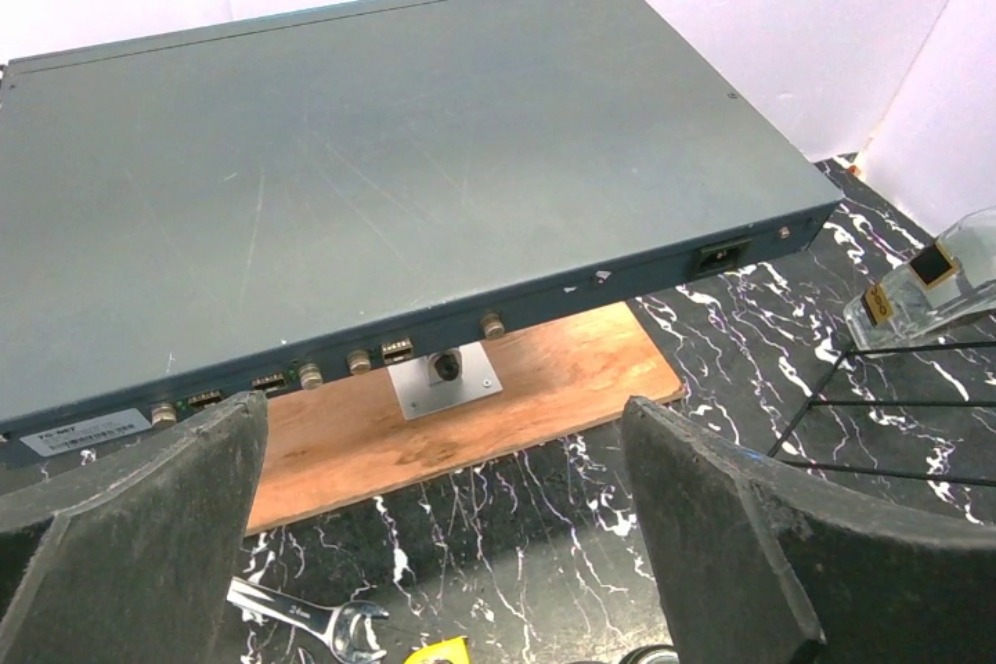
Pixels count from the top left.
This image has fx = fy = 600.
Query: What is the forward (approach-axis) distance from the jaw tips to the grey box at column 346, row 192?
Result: 18.1 centimetres
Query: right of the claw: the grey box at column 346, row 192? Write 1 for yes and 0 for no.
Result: 0
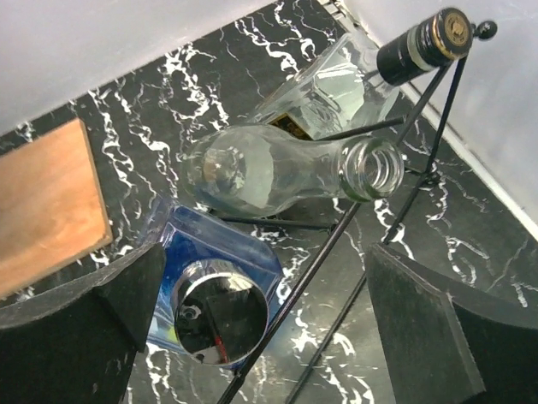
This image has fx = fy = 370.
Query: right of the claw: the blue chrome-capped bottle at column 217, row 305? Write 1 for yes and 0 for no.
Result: 0
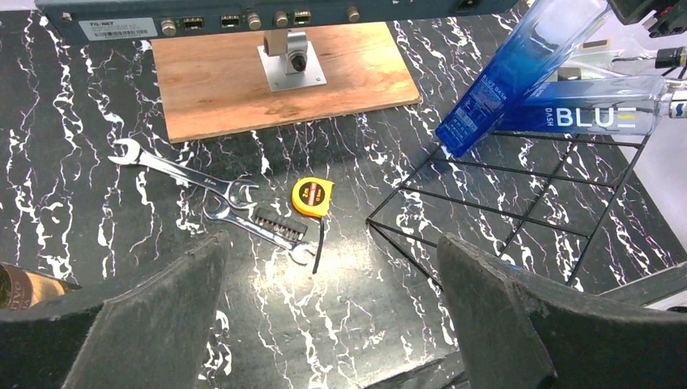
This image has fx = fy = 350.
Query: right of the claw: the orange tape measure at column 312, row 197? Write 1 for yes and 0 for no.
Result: 0
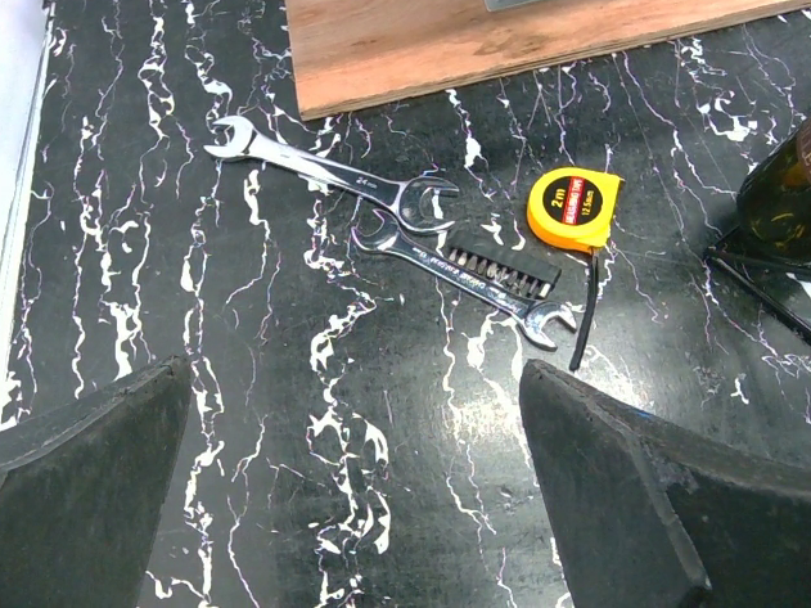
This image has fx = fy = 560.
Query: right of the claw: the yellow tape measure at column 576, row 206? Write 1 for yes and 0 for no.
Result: 1
